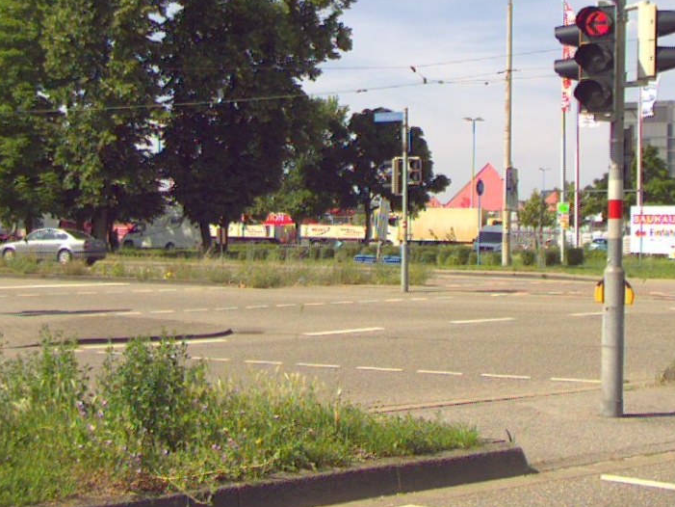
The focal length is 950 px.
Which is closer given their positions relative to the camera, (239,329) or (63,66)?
(239,329)

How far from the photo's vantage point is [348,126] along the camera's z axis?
57.7m

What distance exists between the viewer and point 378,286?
874 inches

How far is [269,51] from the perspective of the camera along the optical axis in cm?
5338

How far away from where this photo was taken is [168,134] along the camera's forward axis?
167ft

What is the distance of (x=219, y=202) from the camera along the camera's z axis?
50794 mm

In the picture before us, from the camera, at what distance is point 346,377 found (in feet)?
30.0

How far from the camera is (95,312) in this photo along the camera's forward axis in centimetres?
1542

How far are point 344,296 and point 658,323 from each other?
21.8 feet

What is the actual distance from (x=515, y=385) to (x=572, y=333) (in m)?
4.70

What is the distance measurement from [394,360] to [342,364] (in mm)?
806

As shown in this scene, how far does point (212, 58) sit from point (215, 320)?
1387 inches

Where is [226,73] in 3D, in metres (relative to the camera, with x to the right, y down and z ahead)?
(-6.45, -9.97, 54.17)

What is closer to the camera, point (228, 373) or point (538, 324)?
point (228, 373)

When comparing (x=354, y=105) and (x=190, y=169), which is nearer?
(x=190, y=169)

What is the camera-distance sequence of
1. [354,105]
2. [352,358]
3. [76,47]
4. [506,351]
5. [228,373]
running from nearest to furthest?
[228,373] < [352,358] < [506,351] < [76,47] < [354,105]

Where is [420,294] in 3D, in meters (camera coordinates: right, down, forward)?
(1.69, 0.82, 20.46)

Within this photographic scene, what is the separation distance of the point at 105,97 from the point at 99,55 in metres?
4.70

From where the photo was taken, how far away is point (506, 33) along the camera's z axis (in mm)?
37902

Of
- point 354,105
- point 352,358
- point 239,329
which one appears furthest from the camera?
point 354,105

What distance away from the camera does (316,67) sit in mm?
51237

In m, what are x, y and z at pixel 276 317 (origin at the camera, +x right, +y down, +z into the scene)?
(-1.04, 1.02, 15.86)

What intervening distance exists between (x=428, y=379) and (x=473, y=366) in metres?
1.08
